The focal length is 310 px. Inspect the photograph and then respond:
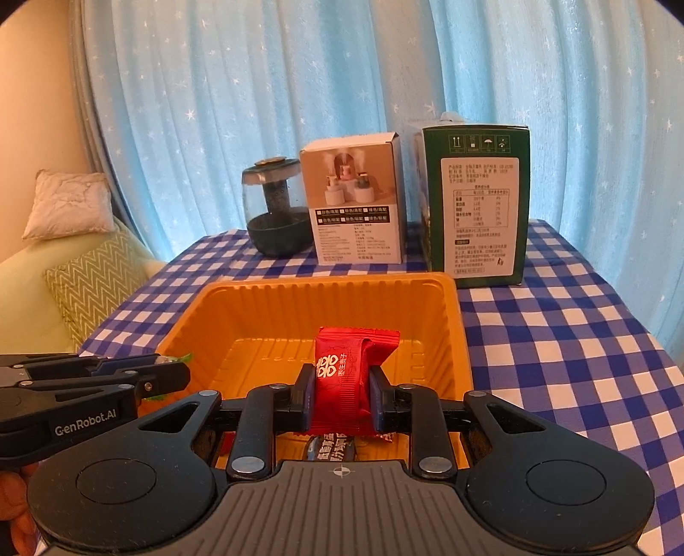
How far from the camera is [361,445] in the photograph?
0.233m

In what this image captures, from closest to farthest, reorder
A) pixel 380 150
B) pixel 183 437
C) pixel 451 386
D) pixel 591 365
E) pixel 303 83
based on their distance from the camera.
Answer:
1. pixel 183 437
2. pixel 451 386
3. pixel 591 365
4. pixel 380 150
5. pixel 303 83

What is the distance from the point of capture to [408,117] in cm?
53.1

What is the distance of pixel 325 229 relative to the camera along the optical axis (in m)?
0.480

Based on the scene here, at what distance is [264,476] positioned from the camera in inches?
2.14

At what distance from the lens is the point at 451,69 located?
0.534m

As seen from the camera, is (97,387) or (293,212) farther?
(293,212)

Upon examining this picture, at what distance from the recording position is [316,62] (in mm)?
597

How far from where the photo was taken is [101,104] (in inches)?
34.69

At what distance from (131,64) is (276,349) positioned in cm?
123.9

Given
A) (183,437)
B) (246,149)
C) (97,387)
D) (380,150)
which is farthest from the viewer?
(246,149)

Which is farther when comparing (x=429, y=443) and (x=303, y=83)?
(x=303, y=83)

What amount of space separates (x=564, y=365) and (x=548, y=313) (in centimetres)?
8.2

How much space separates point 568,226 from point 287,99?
0.737 m

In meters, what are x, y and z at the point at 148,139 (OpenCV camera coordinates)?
(-0.730, -0.593, 0.947)

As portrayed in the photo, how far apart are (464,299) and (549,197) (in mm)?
390

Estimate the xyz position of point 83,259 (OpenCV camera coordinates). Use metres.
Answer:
(-0.982, -0.138, 0.919)

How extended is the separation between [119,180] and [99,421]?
1.442 m

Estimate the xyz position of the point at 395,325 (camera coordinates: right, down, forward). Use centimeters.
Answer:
(5.5, 3.0, 32.1)

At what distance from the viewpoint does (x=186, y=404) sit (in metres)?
0.080

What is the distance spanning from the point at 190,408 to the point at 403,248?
0.438 m

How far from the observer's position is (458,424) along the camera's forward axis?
8.4cm

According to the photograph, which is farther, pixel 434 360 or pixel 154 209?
pixel 154 209
